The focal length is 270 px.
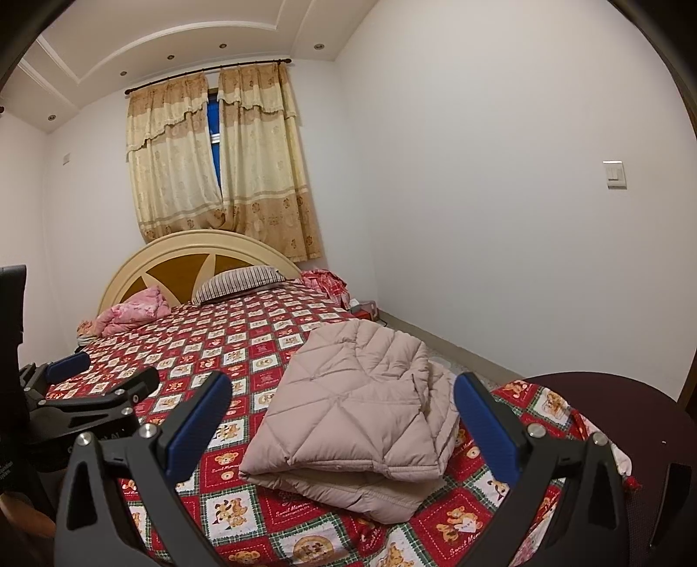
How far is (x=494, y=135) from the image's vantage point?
85.0 cm

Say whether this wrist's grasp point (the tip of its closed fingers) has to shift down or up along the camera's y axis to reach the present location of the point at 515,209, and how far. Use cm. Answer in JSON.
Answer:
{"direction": "up", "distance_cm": 39.7}

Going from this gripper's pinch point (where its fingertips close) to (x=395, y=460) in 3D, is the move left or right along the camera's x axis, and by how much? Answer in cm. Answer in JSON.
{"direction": "right", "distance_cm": 5.7}

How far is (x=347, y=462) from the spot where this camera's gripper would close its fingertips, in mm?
178

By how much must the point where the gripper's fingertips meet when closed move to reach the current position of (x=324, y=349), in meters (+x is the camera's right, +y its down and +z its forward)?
(-0.027, 0.053, 0.314)

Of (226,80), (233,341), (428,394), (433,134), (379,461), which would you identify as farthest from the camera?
(226,80)

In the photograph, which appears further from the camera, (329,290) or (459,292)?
(329,290)

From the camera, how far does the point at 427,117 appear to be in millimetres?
1160

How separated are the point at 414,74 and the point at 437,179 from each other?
0.67m

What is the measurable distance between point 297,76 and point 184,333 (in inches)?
88.41

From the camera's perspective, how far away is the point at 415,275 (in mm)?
1730

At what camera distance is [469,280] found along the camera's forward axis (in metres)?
1.28

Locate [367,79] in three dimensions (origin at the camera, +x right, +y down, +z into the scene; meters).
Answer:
(0.206, -1.581, 1.475)

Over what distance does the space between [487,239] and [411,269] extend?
2.316 ft

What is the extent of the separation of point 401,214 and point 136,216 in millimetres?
1957

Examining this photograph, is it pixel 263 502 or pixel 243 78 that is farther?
pixel 243 78

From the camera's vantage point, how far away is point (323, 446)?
252 millimetres

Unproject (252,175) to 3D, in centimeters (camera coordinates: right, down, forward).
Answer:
(-65.1, -89.9, 178.7)

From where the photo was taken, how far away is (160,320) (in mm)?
1309

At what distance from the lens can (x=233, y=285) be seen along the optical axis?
153.1 cm

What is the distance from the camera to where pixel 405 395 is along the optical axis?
1.009 feet

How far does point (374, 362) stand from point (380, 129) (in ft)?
5.66

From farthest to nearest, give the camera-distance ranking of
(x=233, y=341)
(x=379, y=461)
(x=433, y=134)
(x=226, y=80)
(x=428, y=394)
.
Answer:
(x=226, y=80)
(x=433, y=134)
(x=233, y=341)
(x=428, y=394)
(x=379, y=461)

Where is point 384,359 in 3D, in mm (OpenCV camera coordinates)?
(70, 99, 402)

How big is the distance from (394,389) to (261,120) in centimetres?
217.2

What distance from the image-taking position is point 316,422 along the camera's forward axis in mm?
279

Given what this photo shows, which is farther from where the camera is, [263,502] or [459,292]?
[459,292]
